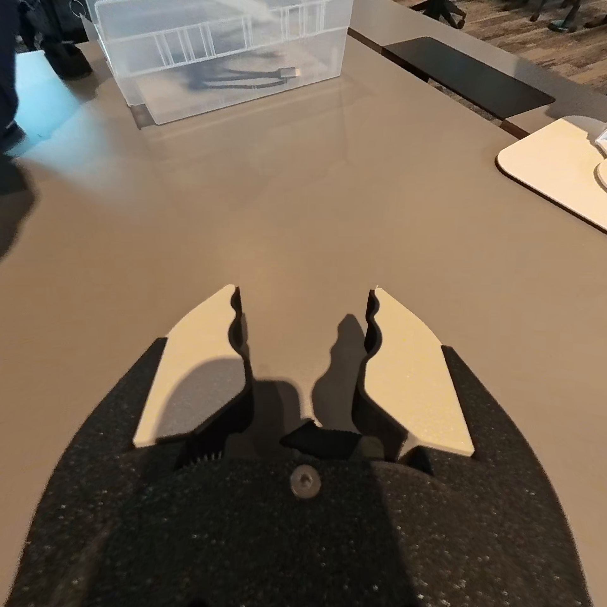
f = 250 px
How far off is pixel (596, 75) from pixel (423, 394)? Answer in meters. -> 3.525 meters.
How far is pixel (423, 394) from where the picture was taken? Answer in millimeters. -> 73 millimeters.
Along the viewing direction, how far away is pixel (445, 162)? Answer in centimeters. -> 26.9 centimeters.
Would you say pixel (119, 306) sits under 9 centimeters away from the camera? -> No.
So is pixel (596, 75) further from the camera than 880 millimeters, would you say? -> Yes.
